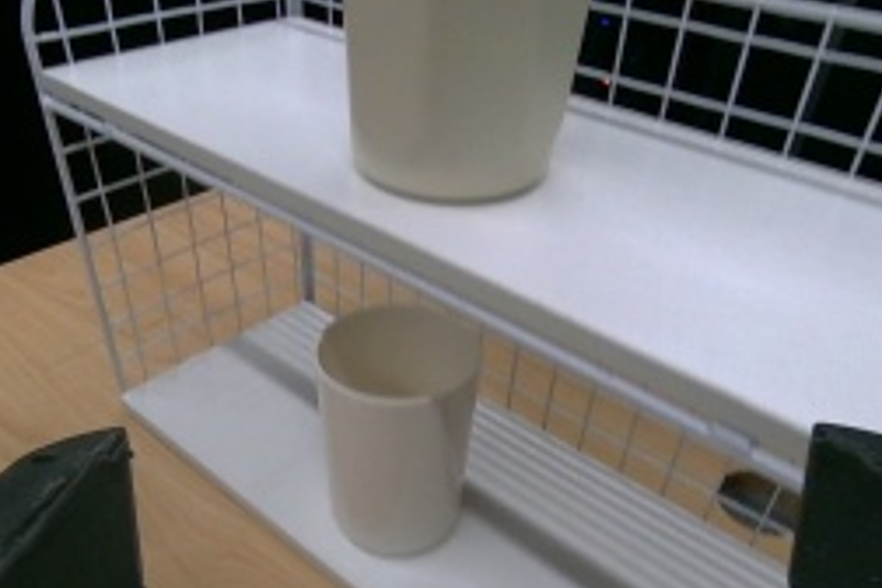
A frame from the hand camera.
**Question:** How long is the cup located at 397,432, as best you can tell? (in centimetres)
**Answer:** It's about 11.6 cm long.

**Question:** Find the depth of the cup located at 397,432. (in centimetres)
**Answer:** Around 30.7 cm.

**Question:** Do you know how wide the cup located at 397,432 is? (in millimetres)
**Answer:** Best guess: 61 mm.

